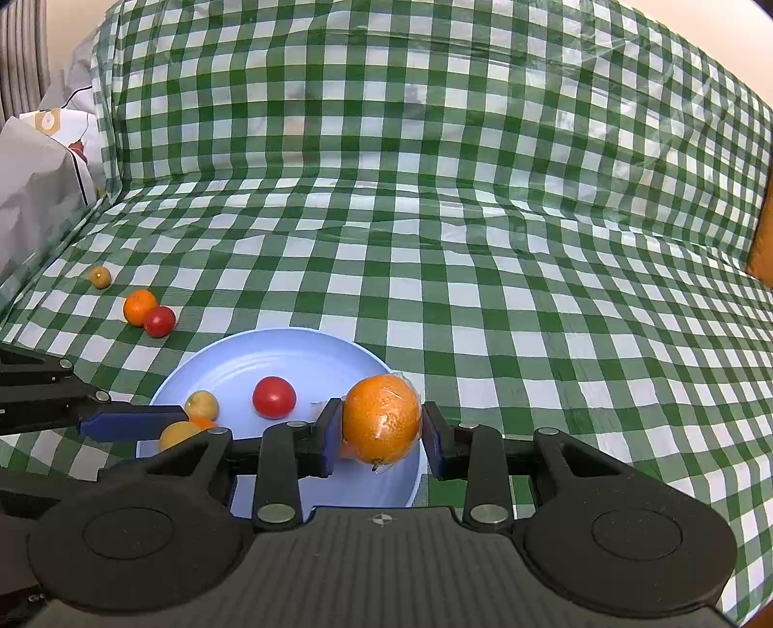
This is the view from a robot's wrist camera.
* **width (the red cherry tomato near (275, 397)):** 31 mm
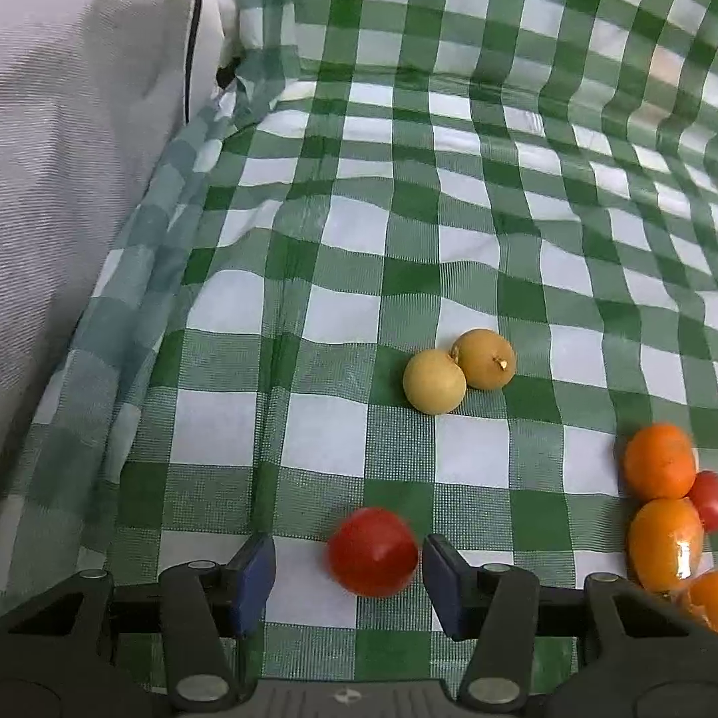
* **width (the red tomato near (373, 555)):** 29 mm
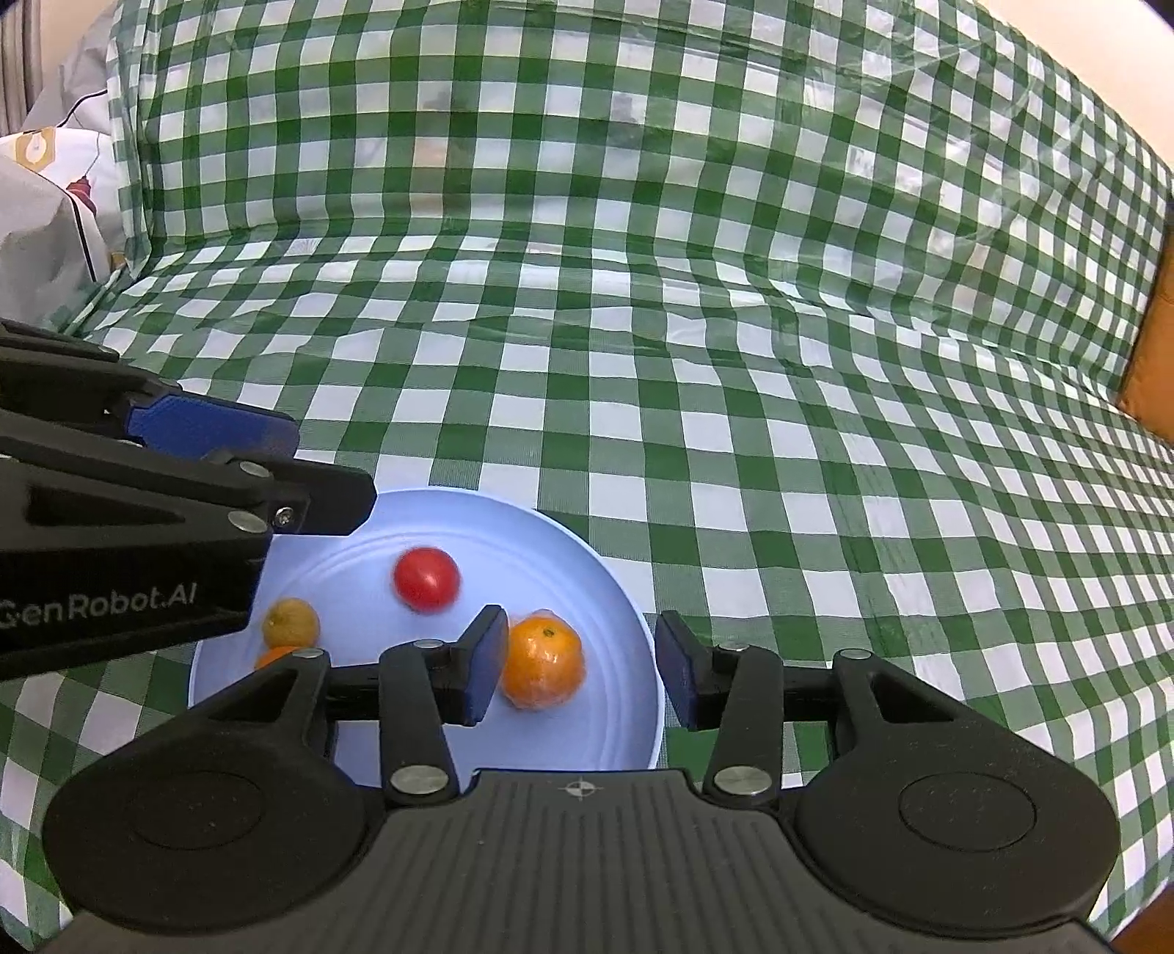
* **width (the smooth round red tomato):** 30 mm
